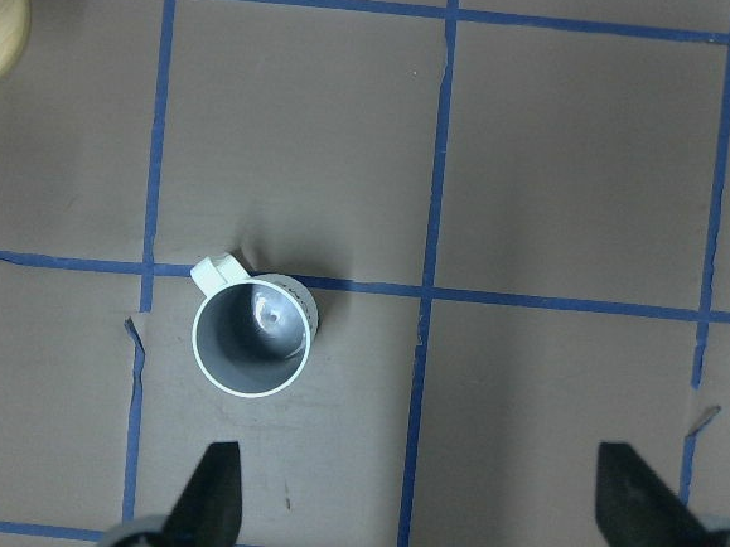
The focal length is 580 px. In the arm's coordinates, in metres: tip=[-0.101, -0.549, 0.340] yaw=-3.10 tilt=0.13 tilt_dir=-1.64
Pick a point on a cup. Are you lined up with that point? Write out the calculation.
Cup: pixel (255, 327)
Spot straight below the gripper: (382, 322)
Gap right in the image ≈ -0.108 m
Gap up in the image ≈ -0.002 m
Image right, in the arm's axes = (cos(yaw), sin(yaw)) = (cos(-3.10), sin(-3.10)) = (-0.999, -0.042)
Image up, in the arm's axes = (-sin(yaw), cos(yaw)) = (0.042, -0.999)
Move = gap right × image right + gap up × image up = -0.108 × (-0.999, -0.042) + (-0.002) × (0.042, -0.999) = (0.108, 0.007) m
Target = tip + move = (-0.101, -0.549) + (0.108, 0.007) = (0.007, -0.542) m
Length of the move = √(0.108² + 0.007²) = 0.108 m
Lined up (within 0.02 m)? 0.108 ≥ 0.02, so no
